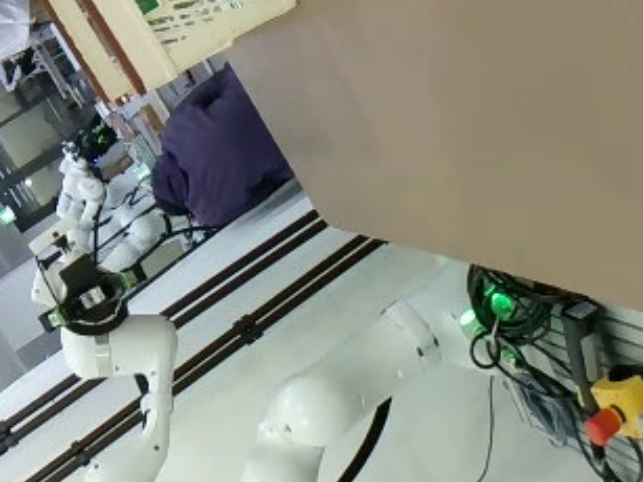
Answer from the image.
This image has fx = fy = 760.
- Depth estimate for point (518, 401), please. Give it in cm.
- 134.9 cm
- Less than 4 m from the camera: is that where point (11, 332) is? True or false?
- False
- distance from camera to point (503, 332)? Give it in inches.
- 41.2 in
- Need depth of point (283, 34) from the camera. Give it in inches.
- 36.1 in
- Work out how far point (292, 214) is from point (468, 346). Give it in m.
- 0.853 m
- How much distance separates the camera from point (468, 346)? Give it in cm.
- 109.4 cm
